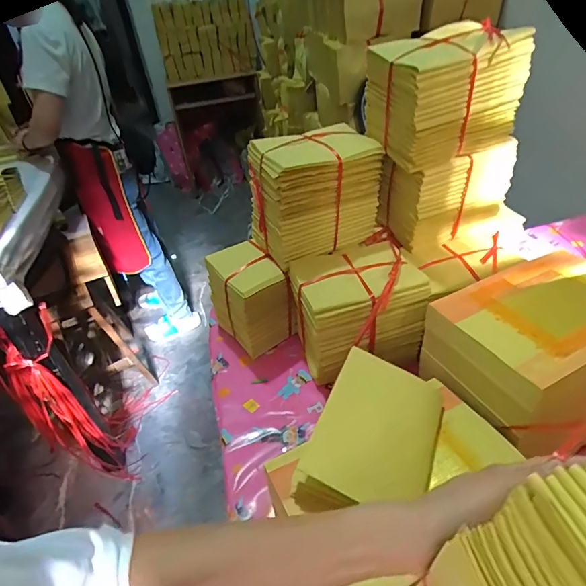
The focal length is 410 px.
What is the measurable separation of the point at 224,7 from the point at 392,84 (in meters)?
2.188

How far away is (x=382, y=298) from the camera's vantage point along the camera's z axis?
509 mm

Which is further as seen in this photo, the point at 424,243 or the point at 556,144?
the point at 556,144

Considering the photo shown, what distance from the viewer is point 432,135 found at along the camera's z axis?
506 millimetres

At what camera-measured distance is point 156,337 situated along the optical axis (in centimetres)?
182.3

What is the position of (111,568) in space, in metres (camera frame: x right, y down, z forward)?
(-0.127, 0.192, 0.284)

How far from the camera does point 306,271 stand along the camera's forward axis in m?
0.618

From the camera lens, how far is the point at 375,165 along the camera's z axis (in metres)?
0.573

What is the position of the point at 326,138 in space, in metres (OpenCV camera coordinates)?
(0.049, -0.223, 0.587)

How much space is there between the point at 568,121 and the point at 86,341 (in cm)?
180.0

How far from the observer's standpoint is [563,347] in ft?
1.397

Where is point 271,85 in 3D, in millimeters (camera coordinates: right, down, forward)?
(-97, -956, 1872)

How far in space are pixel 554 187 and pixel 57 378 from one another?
138.7 cm

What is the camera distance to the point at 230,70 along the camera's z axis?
236.4cm

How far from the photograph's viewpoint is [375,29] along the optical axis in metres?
1.119

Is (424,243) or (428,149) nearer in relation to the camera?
(428,149)

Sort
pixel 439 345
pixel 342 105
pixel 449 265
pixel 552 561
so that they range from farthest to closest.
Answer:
pixel 342 105
pixel 449 265
pixel 439 345
pixel 552 561

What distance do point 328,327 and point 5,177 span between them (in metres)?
0.972

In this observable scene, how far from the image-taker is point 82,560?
0.899 feet

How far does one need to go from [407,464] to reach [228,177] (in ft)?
8.680

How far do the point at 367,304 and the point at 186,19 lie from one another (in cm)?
218.7

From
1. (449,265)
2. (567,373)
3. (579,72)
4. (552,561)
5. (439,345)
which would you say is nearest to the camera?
(552,561)
